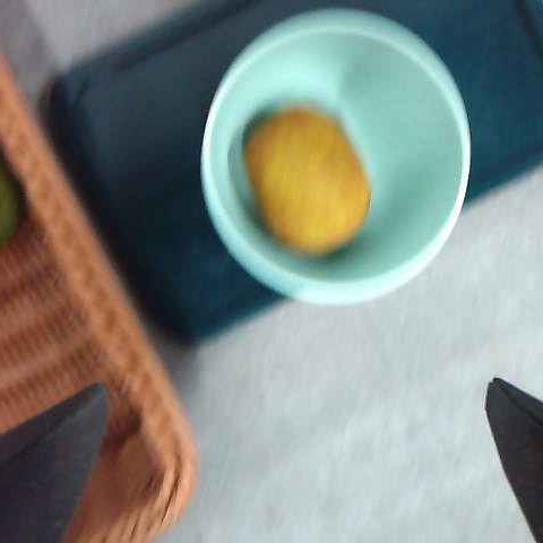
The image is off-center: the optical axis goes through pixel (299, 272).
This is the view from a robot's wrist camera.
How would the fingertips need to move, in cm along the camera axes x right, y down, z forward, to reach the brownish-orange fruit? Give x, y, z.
(0.3, -7.3, 11.8)
